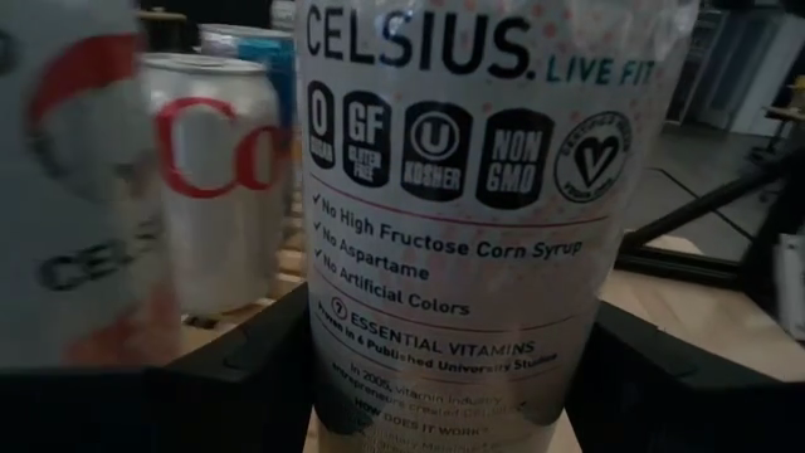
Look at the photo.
Are my fingertips within 20 cm of the can at <91, 310>? Answer in JSON.
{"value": true}
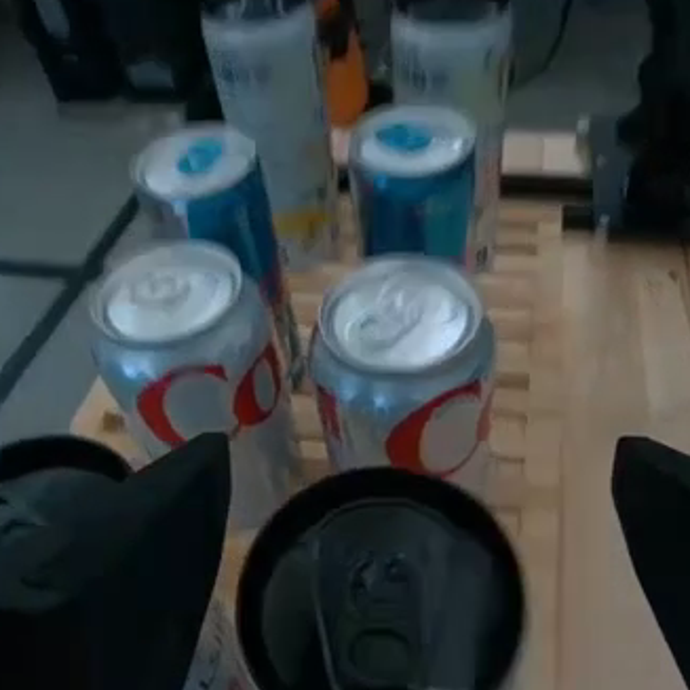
Are my fingertips within 10 cm of the tall white can at <450, 30>? Answer in JSON.
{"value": false}
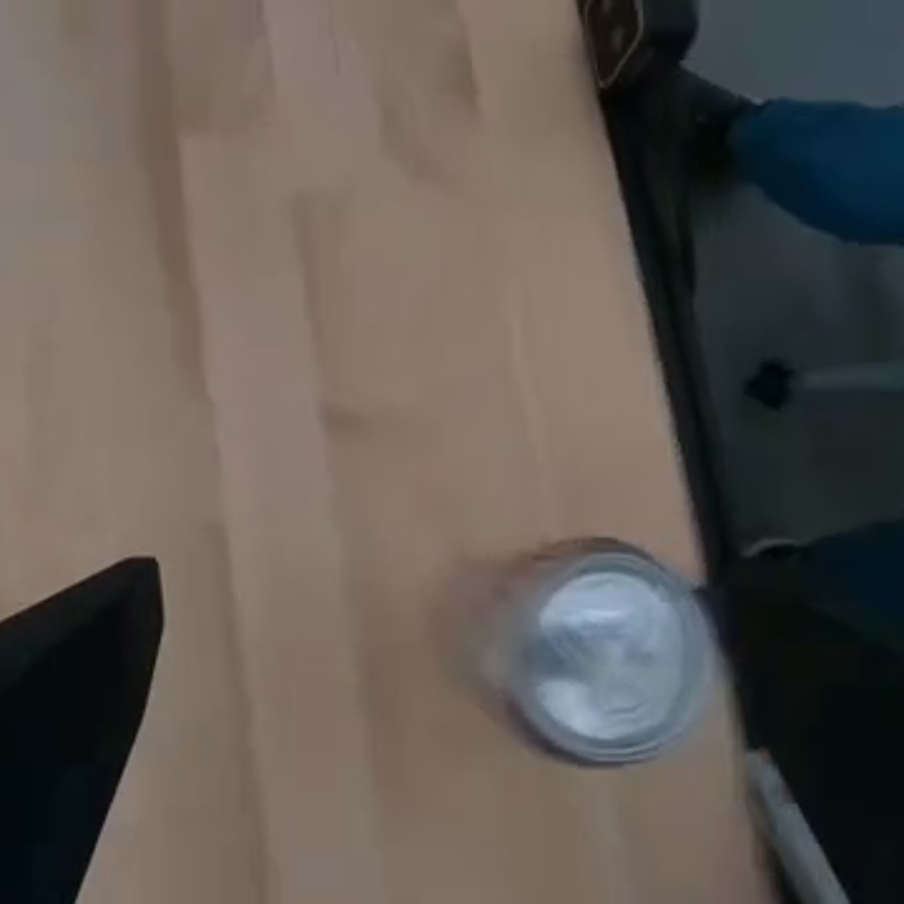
Are my fingertips within 7 cm of the can at <596, 654>? Answer in JSON.
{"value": false}
